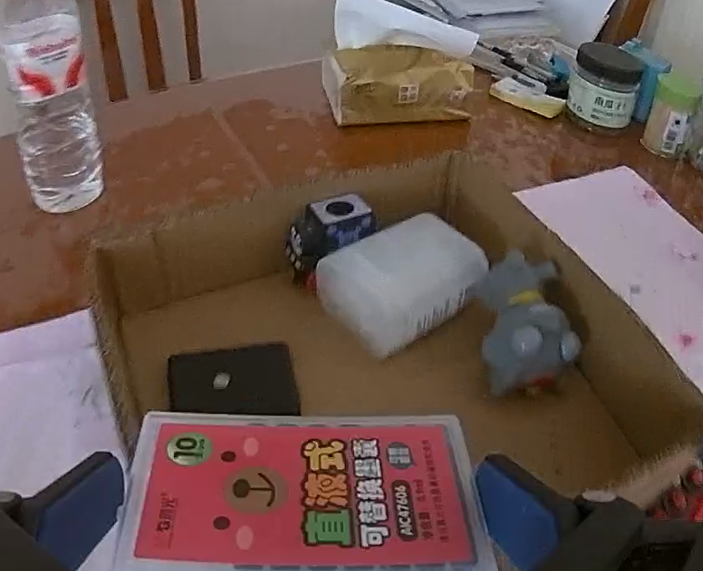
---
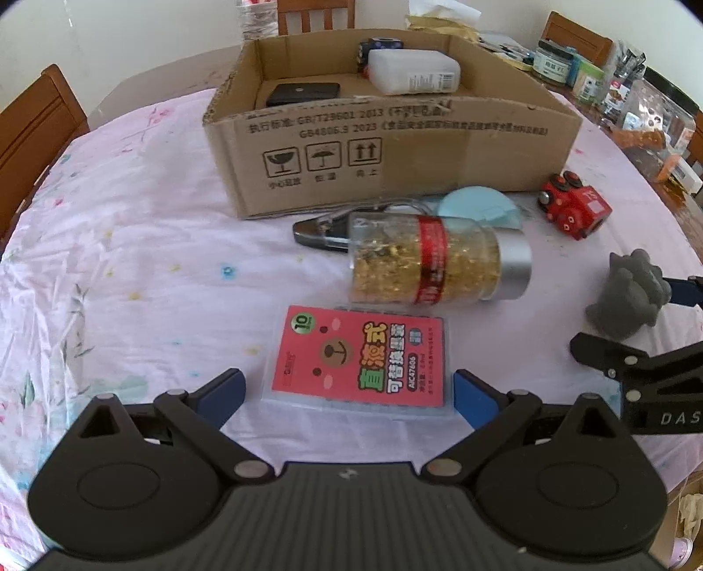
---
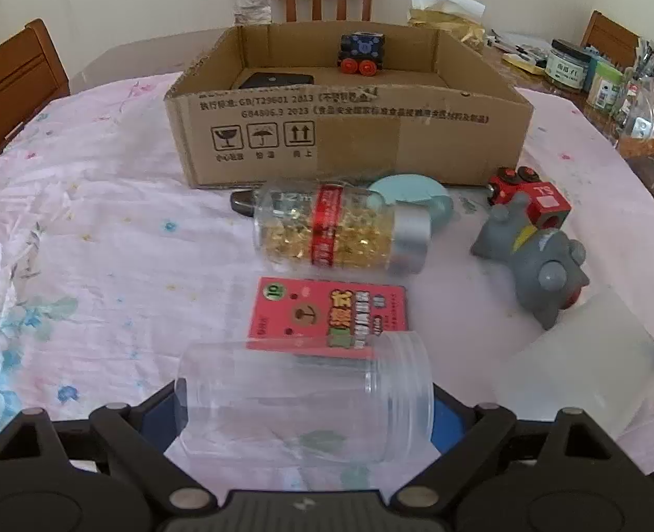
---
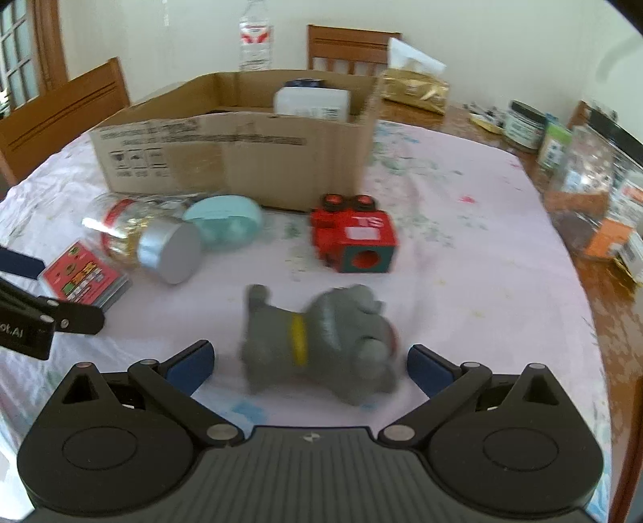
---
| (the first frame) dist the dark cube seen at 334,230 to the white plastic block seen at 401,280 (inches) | 2 |
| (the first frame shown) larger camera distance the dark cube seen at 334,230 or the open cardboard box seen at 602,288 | dark cube |
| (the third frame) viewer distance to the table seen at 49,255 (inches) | 9 |
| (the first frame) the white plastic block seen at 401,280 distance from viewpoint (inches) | 13 |
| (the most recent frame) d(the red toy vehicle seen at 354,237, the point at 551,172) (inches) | 17 |
